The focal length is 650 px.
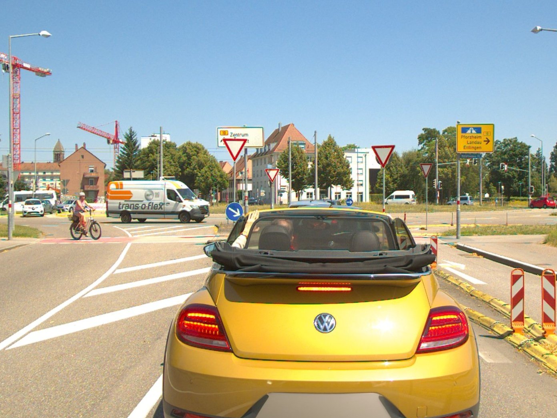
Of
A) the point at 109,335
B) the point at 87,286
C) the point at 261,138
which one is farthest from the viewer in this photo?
the point at 261,138

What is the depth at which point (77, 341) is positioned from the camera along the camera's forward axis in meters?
7.36

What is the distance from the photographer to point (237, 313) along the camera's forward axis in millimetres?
3397

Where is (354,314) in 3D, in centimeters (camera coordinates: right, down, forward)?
(39, 52, 333)

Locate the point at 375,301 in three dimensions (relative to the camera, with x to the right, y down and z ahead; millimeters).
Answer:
(512, 468, 3403)

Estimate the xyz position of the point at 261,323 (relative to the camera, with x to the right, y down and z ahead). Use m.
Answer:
(-0.09, 0.56, 3.33)

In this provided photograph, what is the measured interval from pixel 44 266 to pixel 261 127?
11.2 m

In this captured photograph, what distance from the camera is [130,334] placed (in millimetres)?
7524

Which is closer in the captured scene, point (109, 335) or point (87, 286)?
point (109, 335)

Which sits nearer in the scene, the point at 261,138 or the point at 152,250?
the point at 152,250

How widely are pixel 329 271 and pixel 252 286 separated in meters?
0.44

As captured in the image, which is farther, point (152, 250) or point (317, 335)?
point (152, 250)

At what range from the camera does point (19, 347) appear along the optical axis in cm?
720

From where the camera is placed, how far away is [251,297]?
11.4 feet

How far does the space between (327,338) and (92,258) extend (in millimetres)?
16354

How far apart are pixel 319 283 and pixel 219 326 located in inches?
23.1

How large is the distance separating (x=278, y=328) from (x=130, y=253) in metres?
17.1

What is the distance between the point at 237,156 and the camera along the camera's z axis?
70.4 ft

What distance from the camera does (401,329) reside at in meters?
3.28

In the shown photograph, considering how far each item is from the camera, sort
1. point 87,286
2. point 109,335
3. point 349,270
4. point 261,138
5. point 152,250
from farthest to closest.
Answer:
point 261,138 > point 152,250 > point 87,286 > point 109,335 > point 349,270

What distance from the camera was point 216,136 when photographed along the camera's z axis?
25.1 m

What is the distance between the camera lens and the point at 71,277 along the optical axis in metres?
13.9

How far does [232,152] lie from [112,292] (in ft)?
35.4
